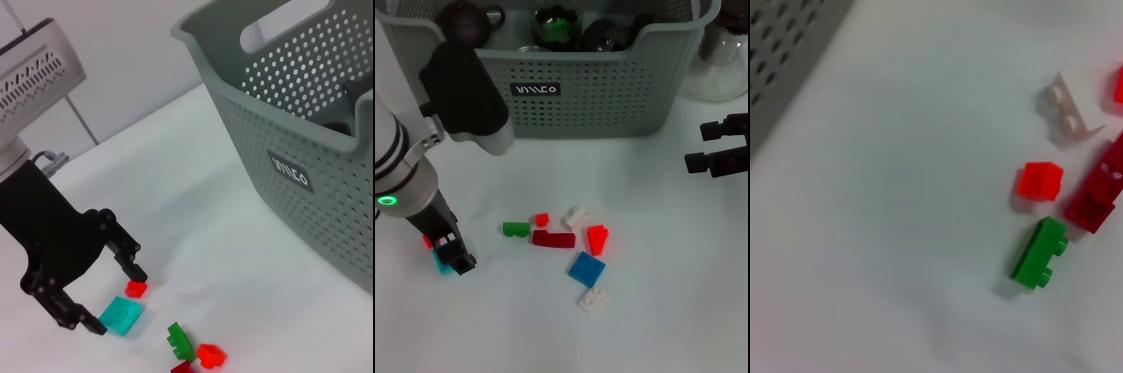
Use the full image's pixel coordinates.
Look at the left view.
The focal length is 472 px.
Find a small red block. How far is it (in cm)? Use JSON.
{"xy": [134, 289], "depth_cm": 44.7}
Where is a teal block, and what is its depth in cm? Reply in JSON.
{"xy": [121, 315], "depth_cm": 42.6}
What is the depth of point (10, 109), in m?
0.305
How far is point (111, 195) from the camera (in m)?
0.644
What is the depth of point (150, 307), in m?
0.436
